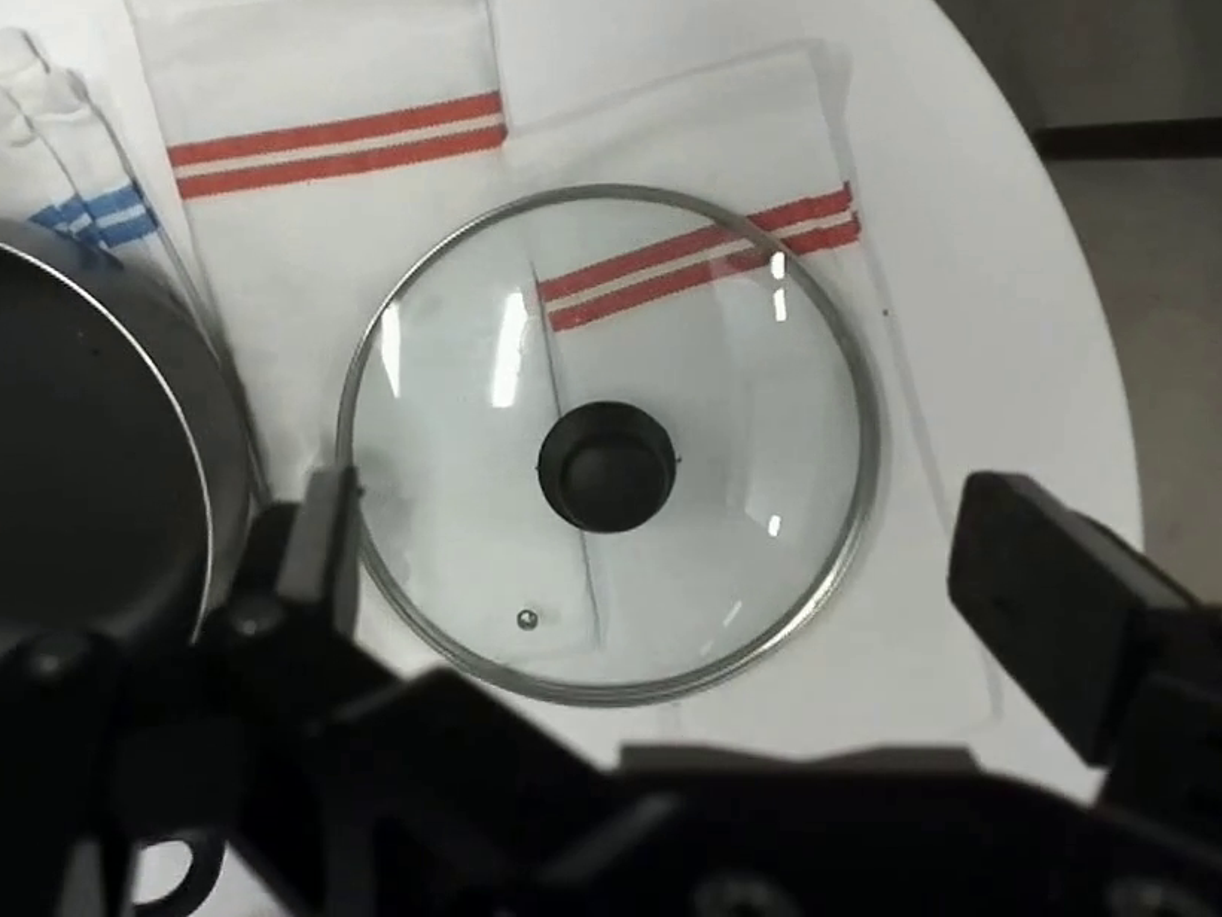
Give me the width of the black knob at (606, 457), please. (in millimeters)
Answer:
Approximately 59 mm.
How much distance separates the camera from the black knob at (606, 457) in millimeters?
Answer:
Approximately 466 mm.
